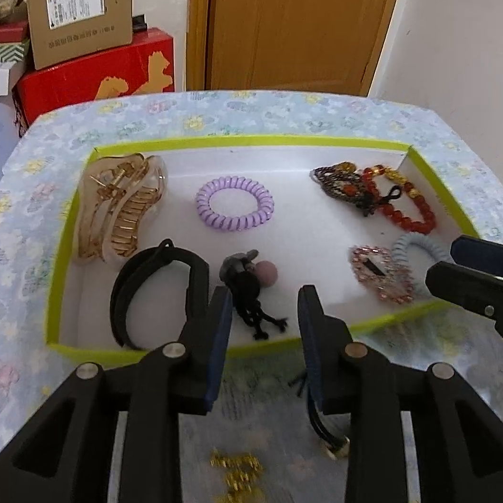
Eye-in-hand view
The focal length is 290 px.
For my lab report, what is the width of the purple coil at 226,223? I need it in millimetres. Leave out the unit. 55
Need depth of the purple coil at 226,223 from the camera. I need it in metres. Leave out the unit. 0.19
